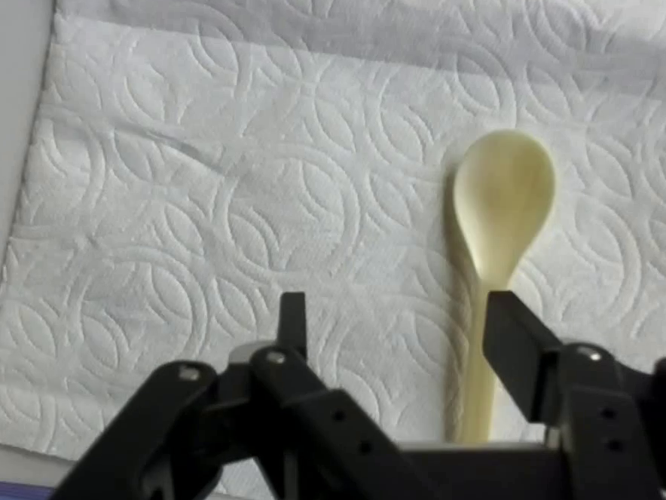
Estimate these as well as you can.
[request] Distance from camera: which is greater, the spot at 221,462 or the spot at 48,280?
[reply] The spot at 48,280
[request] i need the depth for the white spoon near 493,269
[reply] 20.8cm
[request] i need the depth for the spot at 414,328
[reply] 21.1cm
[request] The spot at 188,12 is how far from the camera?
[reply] 21.9cm
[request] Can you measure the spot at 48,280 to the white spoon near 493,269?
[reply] 17.3cm
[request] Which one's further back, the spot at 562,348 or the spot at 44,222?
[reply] The spot at 44,222
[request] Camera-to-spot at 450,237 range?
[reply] 21.3cm
